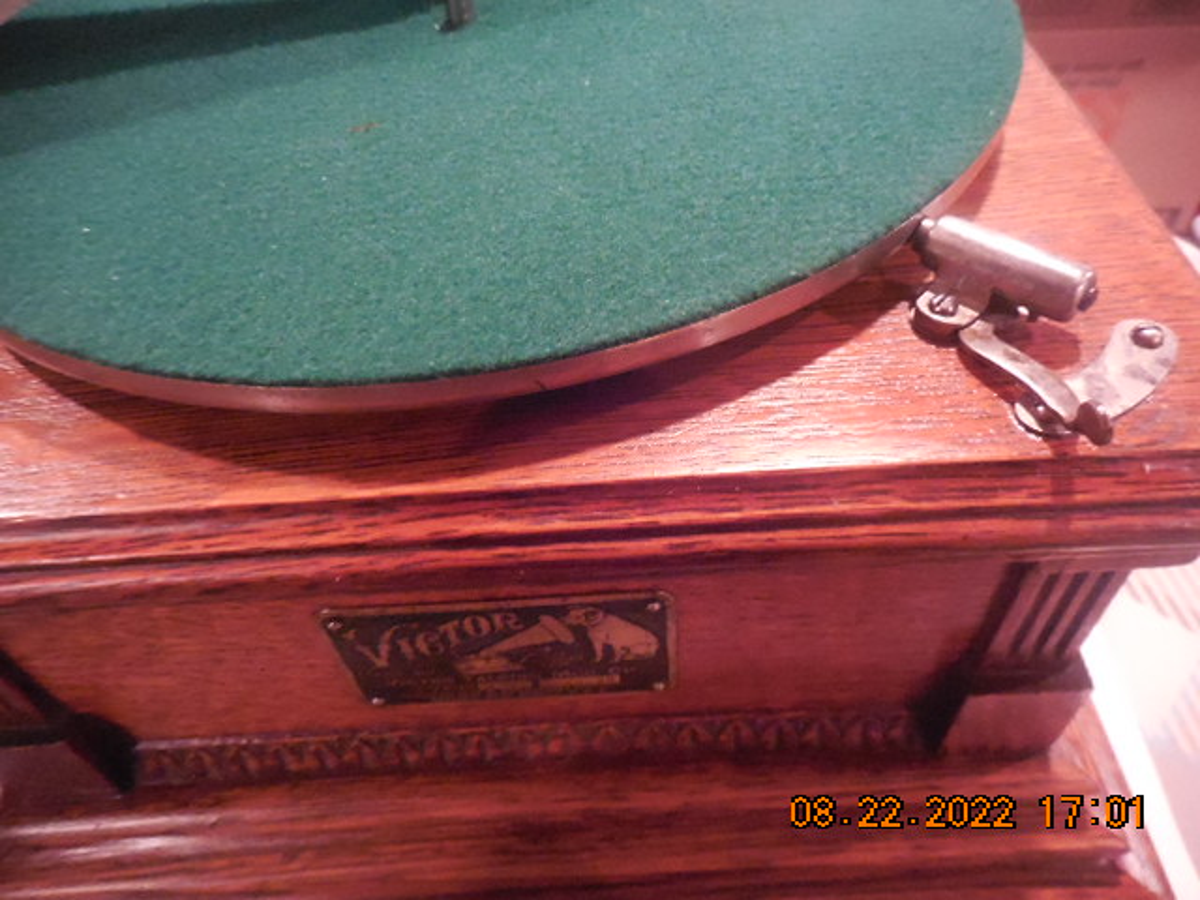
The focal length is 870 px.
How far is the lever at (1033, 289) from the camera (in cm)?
14.5
